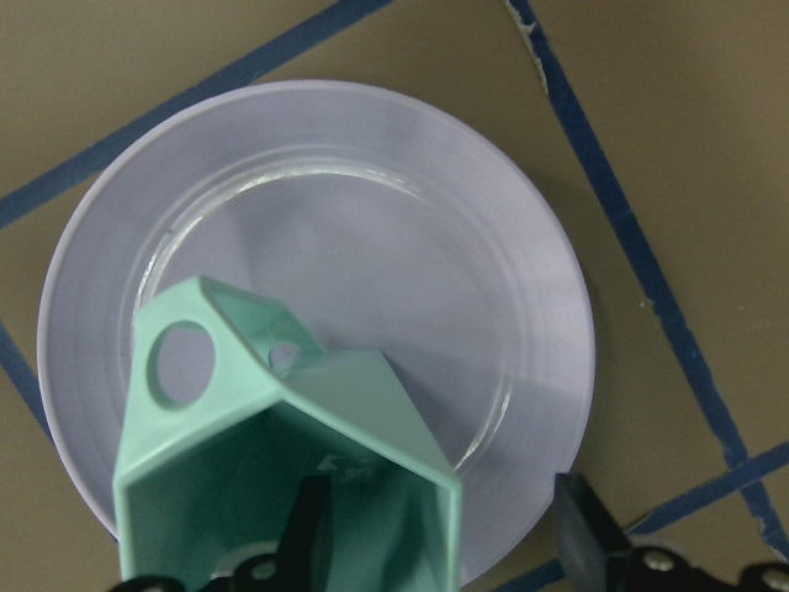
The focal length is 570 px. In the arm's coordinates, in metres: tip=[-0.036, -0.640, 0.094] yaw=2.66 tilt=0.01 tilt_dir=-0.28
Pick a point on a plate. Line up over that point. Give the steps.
Plate: pixel (343, 200)
Where the gripper would land: (441, 502)
Gap right in the picture: about -0.036 m
Gap up in the picture: about 0.090 m
Picture right, in the arm's axes = (cos(yaw), sin(yaw)) = (cos(2.66), sin(2.66)) = (-0.886, 0.463)
Picture up, in the arm's axes = (-sin(yaw), cos(yaw)) = (-0.463, -0.886)
Move = gap right * picture right + gap up * picture up = -0.036 * (-0.886, 0.463) + 0.090 * (-0.463, -0.886) = (-0.010, -0.096) m
New position = tip + move = (-0.036, -0.640) + (-0.010, -0.096) = (-0.046, -0.736) m
Distance to move = sqrt((-0.010)^2 + (-0.096)^2) = 0.097 m
Lined up before moving (within 0.02 m)? 0.097 >= 0.02, so no
